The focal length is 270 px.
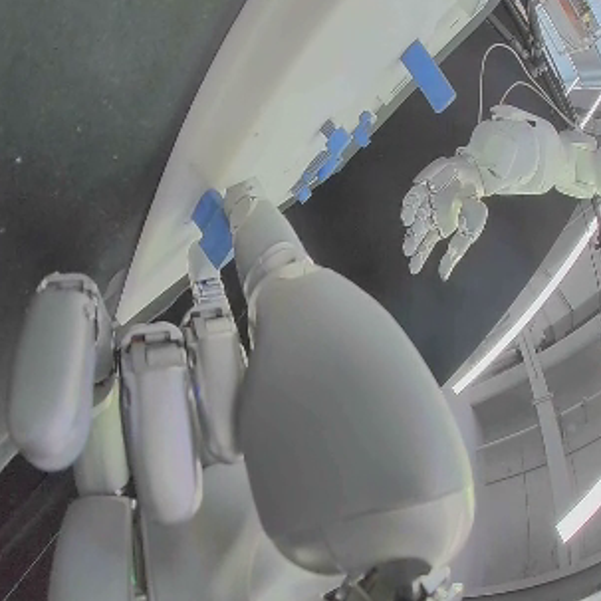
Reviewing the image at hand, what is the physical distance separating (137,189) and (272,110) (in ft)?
0.168

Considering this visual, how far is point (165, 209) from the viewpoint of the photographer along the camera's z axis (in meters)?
0.100

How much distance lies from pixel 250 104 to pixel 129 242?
2.88 inches

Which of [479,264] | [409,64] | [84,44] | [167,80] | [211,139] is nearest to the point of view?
[84,44]

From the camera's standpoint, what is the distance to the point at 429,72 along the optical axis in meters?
0.122

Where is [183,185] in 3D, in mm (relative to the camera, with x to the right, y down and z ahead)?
(-46, -37, 96)

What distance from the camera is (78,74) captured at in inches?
1.27

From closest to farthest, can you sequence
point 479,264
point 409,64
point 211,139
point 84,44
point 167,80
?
point 84,44, point 167,80, point 211,139, point 409,64, point 479,264

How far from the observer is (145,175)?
7.8 centimetres

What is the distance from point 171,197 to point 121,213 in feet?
0.072

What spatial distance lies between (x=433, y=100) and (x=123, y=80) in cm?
15.4

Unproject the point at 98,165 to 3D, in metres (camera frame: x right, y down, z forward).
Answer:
(-0.053, -0.029, 0.055)

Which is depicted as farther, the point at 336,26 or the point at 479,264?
the point at 479,264

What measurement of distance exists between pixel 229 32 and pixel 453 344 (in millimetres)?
1587

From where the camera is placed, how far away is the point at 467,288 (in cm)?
126.6

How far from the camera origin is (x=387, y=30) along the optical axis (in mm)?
82

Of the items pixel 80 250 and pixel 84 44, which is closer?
pixel 84 44

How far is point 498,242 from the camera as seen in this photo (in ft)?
3.877

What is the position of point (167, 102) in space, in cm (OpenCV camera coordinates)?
(-3.7, -4.5, 6.2)

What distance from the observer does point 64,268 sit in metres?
0.068

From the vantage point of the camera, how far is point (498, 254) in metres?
1.199

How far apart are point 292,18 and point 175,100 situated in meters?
0.038

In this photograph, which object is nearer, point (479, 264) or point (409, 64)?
point (409, 64)
